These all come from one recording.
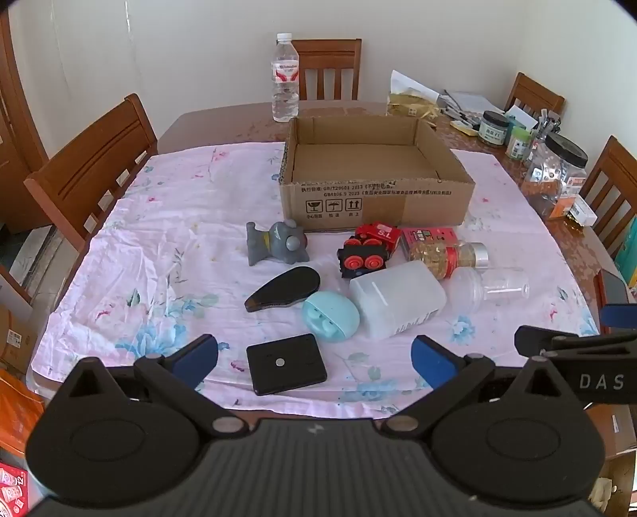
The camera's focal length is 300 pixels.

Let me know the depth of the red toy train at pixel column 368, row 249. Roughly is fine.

Measured from the camera, the red toy train at pixel column 368, row 249 is 0.31 meters away.

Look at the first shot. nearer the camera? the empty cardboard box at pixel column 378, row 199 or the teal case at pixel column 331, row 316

When the empty cardboard box at pixel column 378, row 199 and the teal case at pixel column 331, row 316 are compared by distance to the camera, the closer is the teal case.

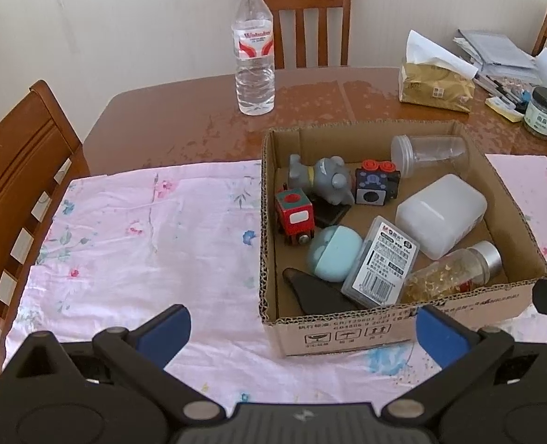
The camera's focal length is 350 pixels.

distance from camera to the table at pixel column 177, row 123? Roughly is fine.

The image puts the table at pixel column 177, row 123 at a depth of 0.56 meters.

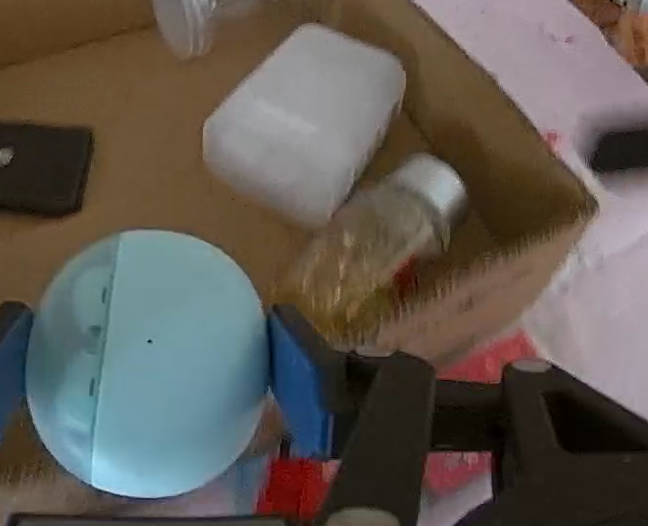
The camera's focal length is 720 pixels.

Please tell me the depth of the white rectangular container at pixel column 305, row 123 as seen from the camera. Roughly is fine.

Along the camera's viewing axis, the white rectangular container at pixel column 305, row 123 is 0.29 meters out.

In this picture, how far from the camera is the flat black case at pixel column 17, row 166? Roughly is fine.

The camera sees the flat black case at pixel column 17, row 166 at a depth of 0.30 meters.

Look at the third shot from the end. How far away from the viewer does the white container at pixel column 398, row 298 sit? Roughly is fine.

The estimated depth of the white container at pixel column 398, row 298 from the camera is 0.27 meters.

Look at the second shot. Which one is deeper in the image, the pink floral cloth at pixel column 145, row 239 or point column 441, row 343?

Between point column 441, row 343 and the pink floral cloth at pixel column 145, row 239, the more distant from the lens is the pink floral cloth at pixel column 145, row 239.

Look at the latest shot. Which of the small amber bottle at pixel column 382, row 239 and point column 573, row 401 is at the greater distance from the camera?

As for the small amber bottle at pixel column 382, row 239 and point column 573, row 401, the farther away is the small amber bottle at pixel column 382, row 239.

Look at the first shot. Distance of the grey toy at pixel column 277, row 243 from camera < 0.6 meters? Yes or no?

Yes.

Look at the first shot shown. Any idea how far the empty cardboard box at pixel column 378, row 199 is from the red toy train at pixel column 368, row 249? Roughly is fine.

A straight line from the empty cardboard box at pixel column 378, row 199 to the red toy train at pixel column 368, row 249 would be 0.08 meters long.

